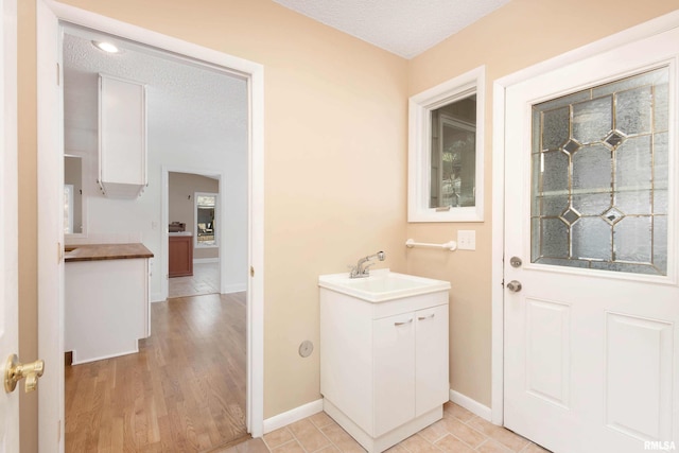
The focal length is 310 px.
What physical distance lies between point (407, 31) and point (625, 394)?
2.41 metres

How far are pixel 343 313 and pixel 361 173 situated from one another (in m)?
1.02

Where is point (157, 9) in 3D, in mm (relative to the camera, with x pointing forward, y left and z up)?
(1543, 912, 1090)

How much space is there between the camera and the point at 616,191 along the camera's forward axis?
148cm

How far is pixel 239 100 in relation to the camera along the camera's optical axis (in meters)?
3.46

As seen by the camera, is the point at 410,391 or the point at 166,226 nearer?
the point at 410,391

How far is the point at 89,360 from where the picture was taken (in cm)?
286

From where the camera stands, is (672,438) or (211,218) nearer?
(672,438)

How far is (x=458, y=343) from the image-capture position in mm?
2135

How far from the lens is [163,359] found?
2.91m

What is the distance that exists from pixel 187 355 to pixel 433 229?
2580 millimetres

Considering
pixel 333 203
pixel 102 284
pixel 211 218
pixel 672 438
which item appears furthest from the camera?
pixel 211 218

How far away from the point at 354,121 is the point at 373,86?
0.34 metres

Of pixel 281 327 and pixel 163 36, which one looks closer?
pixel 163 36

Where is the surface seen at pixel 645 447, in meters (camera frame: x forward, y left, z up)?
(1.38, -1.37, -0.99)

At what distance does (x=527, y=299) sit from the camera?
1.78 meters

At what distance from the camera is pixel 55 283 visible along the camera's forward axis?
4.31 ft

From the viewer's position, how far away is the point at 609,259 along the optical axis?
1.51 meters

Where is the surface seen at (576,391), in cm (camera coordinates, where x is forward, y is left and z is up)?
(158, -122, -85)

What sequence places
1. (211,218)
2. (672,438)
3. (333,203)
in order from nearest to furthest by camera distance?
(672,438) < (333,203) < (211,218)

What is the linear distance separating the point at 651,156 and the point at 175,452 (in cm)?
281

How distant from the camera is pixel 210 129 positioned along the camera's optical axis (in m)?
4.41

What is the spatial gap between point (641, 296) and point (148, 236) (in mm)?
5600
